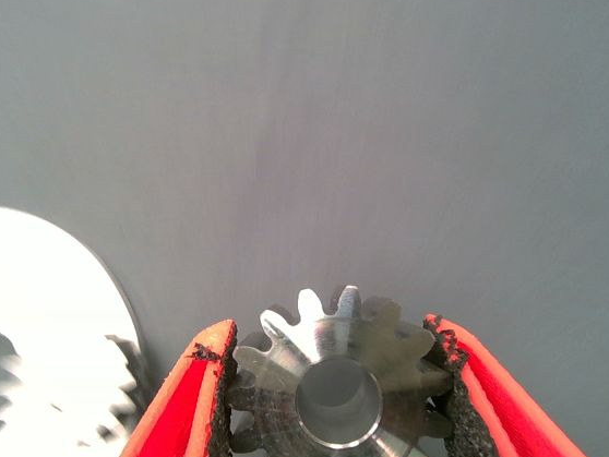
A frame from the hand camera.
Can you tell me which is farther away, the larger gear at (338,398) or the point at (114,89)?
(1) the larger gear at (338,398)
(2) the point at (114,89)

2

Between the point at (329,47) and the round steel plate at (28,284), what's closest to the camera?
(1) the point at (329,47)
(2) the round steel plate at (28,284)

2

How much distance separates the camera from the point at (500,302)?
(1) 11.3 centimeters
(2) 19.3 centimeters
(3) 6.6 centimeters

2

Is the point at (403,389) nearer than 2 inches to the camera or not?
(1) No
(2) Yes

1

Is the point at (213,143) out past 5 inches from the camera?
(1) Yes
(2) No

1

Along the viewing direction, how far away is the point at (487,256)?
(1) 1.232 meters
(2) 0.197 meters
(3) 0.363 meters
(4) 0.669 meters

2

